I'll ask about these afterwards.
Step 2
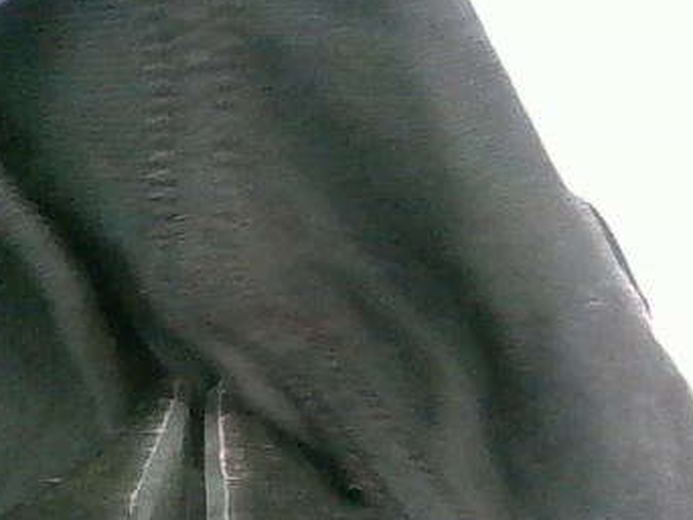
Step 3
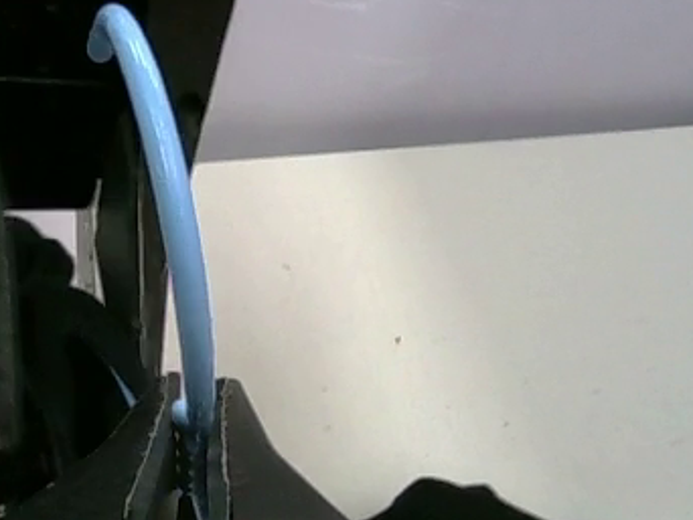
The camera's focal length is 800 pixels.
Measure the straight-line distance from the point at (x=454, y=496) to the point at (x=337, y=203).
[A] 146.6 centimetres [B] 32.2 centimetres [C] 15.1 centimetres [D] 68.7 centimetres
B
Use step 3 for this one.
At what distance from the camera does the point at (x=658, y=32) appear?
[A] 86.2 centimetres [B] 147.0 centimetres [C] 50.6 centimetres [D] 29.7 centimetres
A
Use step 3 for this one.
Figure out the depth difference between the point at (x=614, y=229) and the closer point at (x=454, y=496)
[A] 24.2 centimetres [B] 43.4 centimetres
A
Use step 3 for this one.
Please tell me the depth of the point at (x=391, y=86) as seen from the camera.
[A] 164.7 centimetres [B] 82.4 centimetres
B
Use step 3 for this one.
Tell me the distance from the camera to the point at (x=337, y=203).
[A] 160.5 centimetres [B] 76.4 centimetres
B
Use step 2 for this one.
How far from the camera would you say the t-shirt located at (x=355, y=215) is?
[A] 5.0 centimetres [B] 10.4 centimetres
B
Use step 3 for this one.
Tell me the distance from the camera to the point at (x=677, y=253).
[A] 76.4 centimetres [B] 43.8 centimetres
A
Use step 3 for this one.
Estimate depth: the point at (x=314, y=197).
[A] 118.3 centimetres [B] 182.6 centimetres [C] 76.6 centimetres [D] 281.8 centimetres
C
